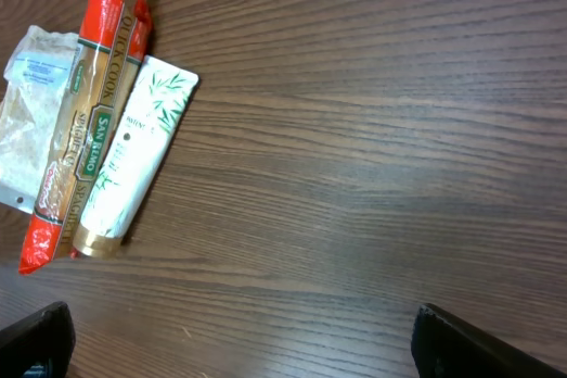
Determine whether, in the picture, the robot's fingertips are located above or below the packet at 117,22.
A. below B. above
A
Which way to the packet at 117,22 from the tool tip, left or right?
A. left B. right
A
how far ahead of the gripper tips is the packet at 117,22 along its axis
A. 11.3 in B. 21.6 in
A
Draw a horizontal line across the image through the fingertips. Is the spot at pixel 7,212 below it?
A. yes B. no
B
